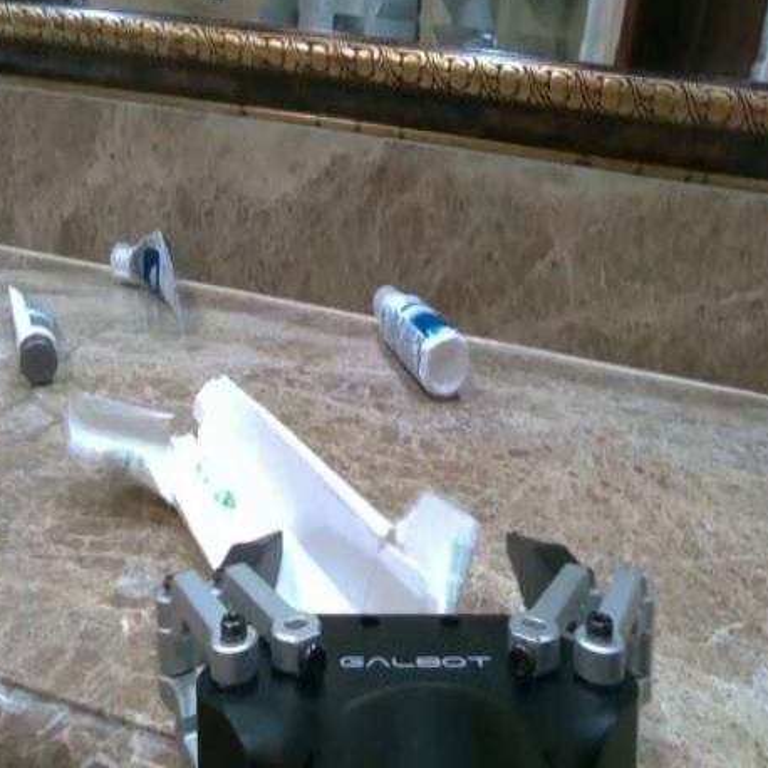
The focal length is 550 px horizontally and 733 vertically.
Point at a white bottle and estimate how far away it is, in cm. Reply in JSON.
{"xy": [421, 341], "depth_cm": 38.1}
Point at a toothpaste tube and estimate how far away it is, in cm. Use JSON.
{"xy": [32, 334], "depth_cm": 34.5}
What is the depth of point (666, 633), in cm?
22.9
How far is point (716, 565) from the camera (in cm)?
27.0
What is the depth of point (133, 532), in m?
0.246
